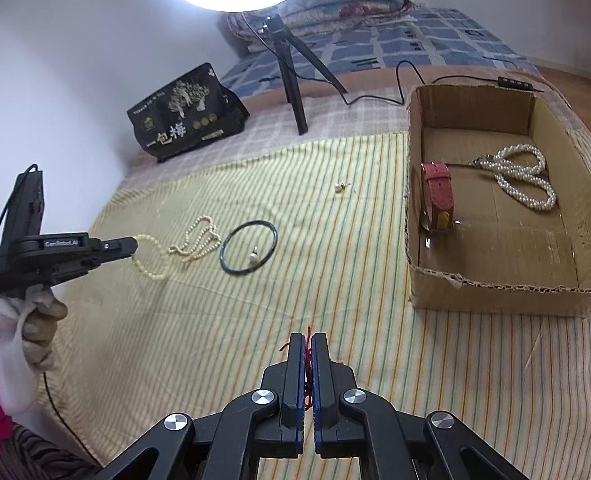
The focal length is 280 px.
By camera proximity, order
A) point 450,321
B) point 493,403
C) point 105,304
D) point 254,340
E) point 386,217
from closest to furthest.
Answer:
point 493,403, point 450,321, point 254,340, point 386,217, point 105,304

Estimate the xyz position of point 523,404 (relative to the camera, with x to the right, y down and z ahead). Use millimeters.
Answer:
(162, 112, 123)

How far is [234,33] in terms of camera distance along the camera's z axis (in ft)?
3.02

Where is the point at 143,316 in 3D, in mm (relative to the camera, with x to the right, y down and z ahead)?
(-195, 92, 310)

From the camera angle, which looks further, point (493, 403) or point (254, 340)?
point (254, 340)

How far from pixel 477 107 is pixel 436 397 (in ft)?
1.05

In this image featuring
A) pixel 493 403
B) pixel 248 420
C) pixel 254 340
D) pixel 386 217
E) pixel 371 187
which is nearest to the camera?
pixel 248 420

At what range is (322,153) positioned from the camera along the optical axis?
0.35 meters

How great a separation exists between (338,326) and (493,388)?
0.13 metres

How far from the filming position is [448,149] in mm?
280

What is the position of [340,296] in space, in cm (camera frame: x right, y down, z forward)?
(3.8, 4.8, 23.2)

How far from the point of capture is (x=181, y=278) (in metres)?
0.32

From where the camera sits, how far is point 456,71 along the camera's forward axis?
40.2 cm

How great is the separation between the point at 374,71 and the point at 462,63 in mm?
216

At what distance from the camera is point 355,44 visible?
2.282 feet

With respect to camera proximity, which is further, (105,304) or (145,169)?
(145,169)

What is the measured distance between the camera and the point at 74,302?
403 mm

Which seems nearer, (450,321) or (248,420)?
(248,420)

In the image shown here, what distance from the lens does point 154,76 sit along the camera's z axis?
67.8 cm

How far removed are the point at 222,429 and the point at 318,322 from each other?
0.18 m

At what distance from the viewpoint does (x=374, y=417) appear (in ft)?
0.20

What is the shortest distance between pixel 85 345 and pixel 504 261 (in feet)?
1.78

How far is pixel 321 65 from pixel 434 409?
19.33 inches
